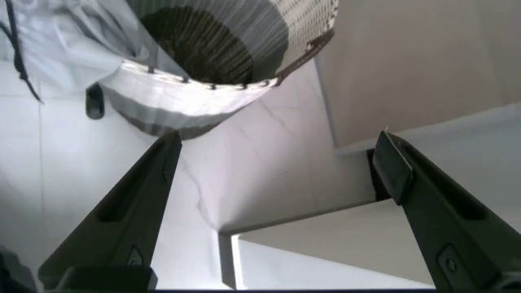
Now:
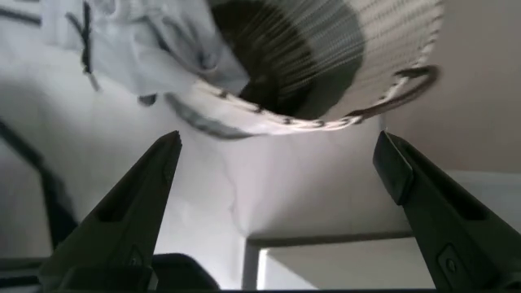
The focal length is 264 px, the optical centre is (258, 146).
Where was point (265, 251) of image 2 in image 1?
[237, 236]
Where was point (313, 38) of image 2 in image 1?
[245, 35]
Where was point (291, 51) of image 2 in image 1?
[228, 50]
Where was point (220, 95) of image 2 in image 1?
[148, 71]
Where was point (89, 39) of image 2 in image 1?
[18, 40]
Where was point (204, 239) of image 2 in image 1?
[177, 239]
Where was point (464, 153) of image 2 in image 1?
[397, 116]
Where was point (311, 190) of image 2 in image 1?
[273, 176]
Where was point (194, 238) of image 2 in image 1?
[166, 240]
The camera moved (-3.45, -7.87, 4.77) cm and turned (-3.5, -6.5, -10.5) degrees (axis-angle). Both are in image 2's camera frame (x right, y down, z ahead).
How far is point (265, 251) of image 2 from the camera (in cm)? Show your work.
In image 1: (237, 236)
Lens distortion: small
Corrected for the turn = (237, 236) rotated by (3.5, 6.5, 10.5) degrees = (253, 215)
Shift in y = 215 - 251 = -36 px
Pixels from centre = 215 - 146 = 69 px
Depth = (focal length * move down - pixels from centre * move ahead) / shift = (264 * (-7.87) - 69 * 4.77) / (-36) = (-2077.68 - 329.13) / (-36) = -2406.81 / (-36) = 66.9 cm
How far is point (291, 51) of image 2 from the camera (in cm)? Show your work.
In image 1: (228, 50)
Lens distortion: small
Corrected for the turn = (228, 50) rotated by (3.5, 6.5, 10.5) degrees = (277, 30)
Shift in y = 30 - 51 = -21 px
Pixels from centre = 30 - 146 = -116 px
Depth = (focal length * move down - pixels from centre * move ahead) / shift = (264 * (-7.87) - (-116) * 4.77) / (-21) = (-2077.68 - (-553.32)) / (-21) = -1524.36 / (-21) = 72.6 cm
